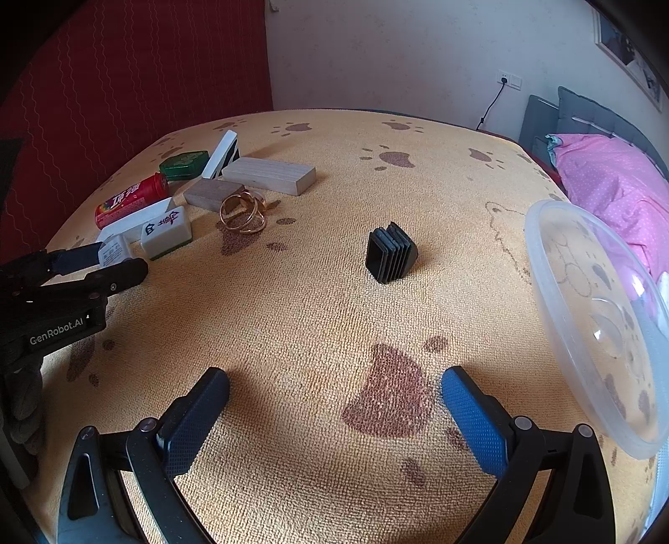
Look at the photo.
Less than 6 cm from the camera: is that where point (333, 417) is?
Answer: No
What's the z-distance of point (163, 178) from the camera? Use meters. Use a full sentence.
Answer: In camera coordinates, point (163, 178) has a depth of 0.202 m.
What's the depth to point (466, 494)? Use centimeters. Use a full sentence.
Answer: Point (466, 494) sits 7.6 cm from the camera.
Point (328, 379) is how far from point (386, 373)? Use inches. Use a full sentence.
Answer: Measured in 3D, the distance from point (386, 373) to point (328, 379) is 1.0 in.
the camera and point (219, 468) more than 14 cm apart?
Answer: No
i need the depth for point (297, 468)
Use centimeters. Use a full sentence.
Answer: Point (297, 468) has a depth from the camera of 8.7 cm.
